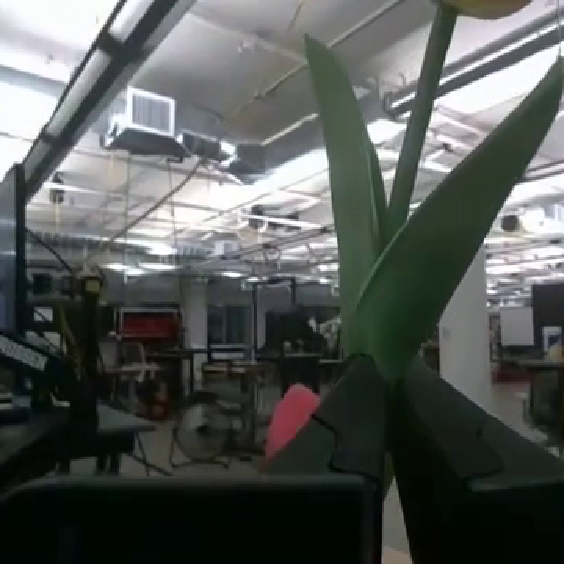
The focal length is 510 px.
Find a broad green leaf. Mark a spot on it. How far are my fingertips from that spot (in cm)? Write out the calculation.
Where the fingertips would meet: at (384, 371), depth ≈ 10.9 cm
Broad green leaf: at (356, 198), depth ≈ 11.1 cm
Forward = object depth − fingertip depth = 11.1 − 10.9 = 0.2 cm
Right of the fingertips ≈ -0.6 cm
Down from the fingertips ≈ -3.7 cm
Distance = √(forward² + right² + down²) = √(0.2² + (-0.6)² + (-3.7)²) = 3.8 cm
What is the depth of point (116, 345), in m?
4.81
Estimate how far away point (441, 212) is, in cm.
10.1
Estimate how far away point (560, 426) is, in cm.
345.8
